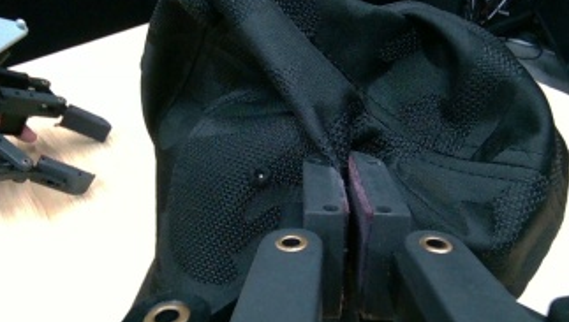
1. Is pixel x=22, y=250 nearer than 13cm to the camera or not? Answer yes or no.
No.
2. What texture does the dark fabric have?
Parts of it have a fine mesh texture.
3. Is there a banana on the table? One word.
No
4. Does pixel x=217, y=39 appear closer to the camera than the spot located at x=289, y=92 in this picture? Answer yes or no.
No.
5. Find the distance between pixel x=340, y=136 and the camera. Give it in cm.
10.8
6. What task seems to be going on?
A robot seems to be handling a dark fabric item on a table.
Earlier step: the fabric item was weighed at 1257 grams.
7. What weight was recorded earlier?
1257 grams
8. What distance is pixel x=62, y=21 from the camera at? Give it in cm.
92.6
